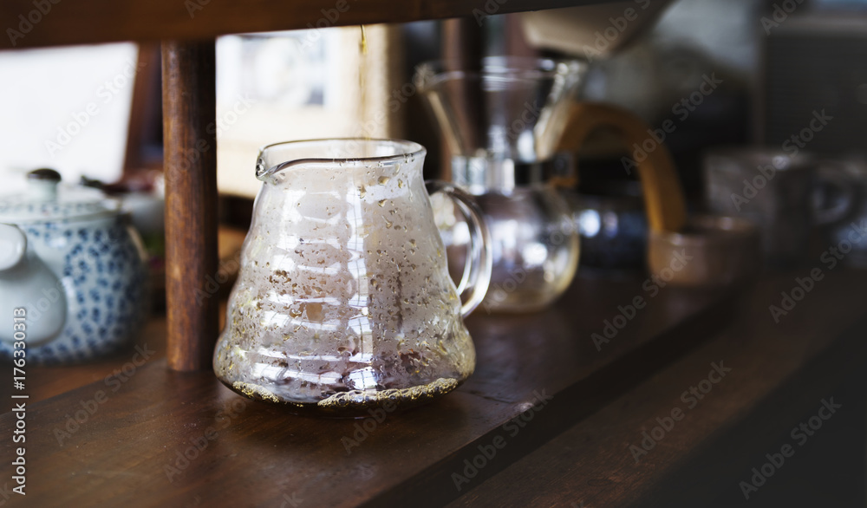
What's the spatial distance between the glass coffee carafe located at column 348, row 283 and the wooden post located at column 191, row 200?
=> 11.2 cm
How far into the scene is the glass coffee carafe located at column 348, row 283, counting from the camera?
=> 62.0 cm
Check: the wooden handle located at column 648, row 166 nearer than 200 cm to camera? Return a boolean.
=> true
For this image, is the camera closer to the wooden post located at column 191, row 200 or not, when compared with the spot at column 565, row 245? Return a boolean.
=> true
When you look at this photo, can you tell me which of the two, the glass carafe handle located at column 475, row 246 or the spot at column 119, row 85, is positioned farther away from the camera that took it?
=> the spot at column 119, row 85
